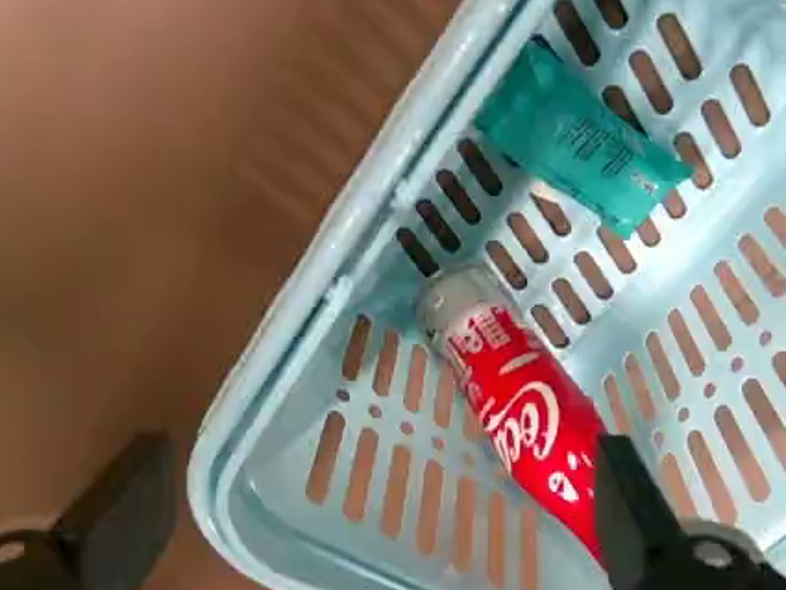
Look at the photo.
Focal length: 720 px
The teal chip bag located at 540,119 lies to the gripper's right.
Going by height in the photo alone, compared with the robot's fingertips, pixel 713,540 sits lower.
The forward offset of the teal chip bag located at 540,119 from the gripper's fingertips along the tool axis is 214mm.
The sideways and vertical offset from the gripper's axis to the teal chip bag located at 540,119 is 62mm to the right and 71mm up.
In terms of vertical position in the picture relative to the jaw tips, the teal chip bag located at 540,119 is further up.
